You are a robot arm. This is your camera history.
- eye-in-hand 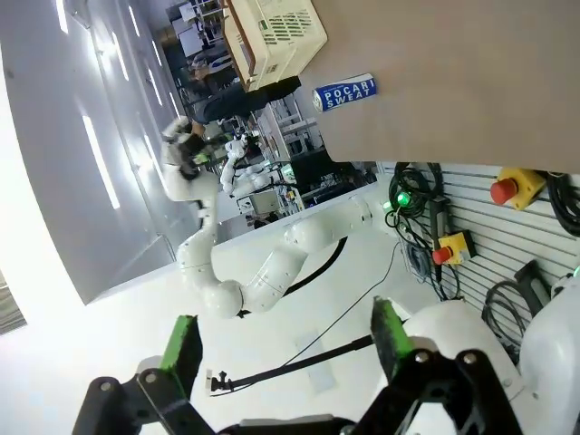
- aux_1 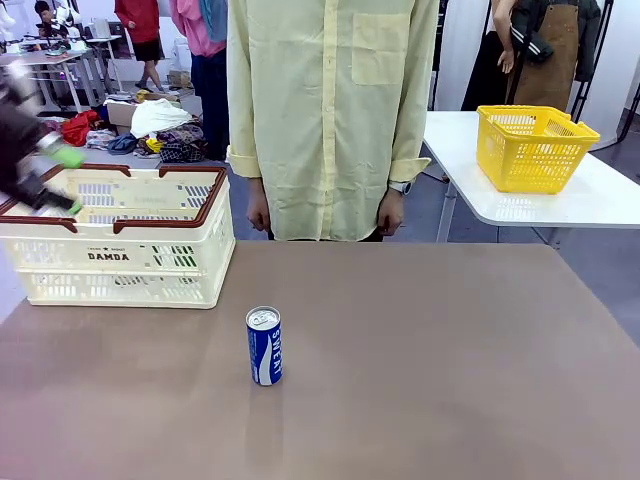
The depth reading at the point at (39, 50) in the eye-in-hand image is 2.15 metres.
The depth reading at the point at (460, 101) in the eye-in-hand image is 0.41 metres.
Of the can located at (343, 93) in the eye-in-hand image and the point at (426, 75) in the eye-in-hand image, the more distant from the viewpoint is the can located at (343, 93) in the eye-in-hand image.
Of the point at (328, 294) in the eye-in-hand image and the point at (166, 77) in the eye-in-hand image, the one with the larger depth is the point at (166, 77) in the eye-in-hand image.
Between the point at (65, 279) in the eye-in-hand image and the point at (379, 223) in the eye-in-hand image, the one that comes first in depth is the point at (379, 223) in the eye-in-hand image.
